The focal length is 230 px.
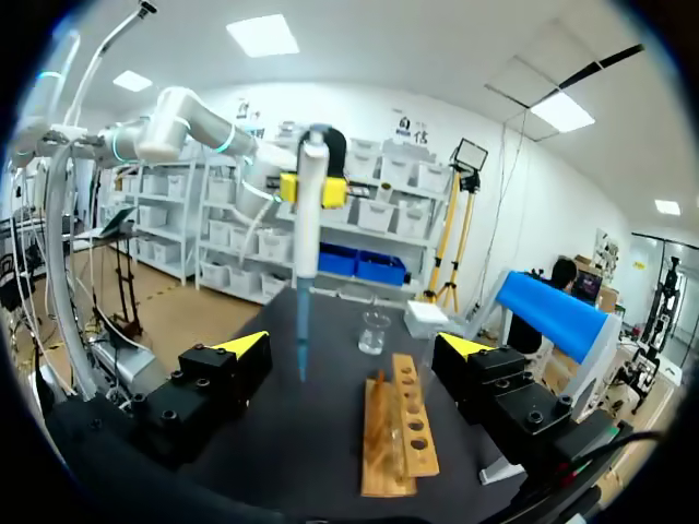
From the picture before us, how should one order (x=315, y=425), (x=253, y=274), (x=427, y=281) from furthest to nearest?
(x=427, y=281) > (x=253, y=274) > (x=315, y=425)

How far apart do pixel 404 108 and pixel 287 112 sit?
1350mm

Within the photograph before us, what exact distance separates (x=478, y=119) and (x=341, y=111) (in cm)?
167.1

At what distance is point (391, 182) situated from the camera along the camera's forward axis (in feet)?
6.16

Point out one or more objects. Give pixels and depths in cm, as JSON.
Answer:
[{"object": "rack", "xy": [402, 432], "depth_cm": 20.5}, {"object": "pipette", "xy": [309, 218], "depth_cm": 20.0}]

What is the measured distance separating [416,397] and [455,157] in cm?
176.7

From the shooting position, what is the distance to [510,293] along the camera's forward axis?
1.178 feet

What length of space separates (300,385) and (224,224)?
2097mm

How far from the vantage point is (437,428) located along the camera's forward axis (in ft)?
0.95

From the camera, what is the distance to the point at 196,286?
2.12 metres

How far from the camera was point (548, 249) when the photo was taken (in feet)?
7.74

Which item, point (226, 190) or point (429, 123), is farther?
point (429, 123)

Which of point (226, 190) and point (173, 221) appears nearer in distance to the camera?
point (226, 190)

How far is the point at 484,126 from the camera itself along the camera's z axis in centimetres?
216.9

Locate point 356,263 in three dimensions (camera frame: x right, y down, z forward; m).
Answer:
(0.020, 0.073, 1.934)

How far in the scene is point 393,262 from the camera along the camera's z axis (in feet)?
7.49

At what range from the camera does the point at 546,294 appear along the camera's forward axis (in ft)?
0.87

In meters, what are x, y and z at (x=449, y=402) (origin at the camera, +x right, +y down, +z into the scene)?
(0.187, 0.290, 0.357)
